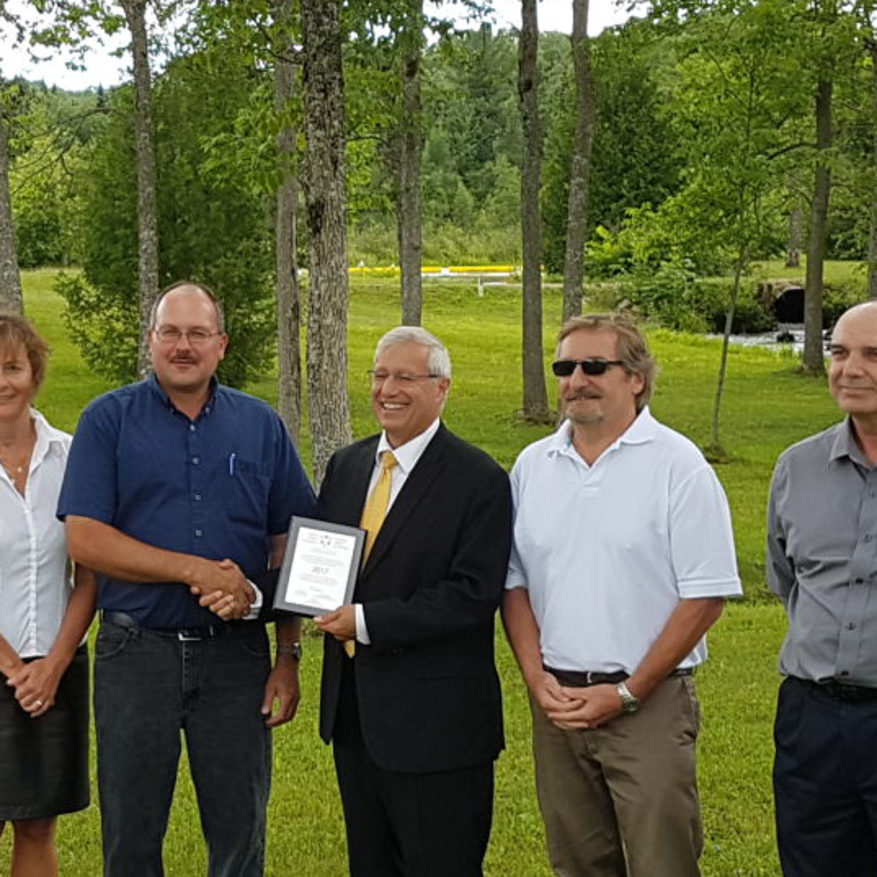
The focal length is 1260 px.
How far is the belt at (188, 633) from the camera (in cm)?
299.3
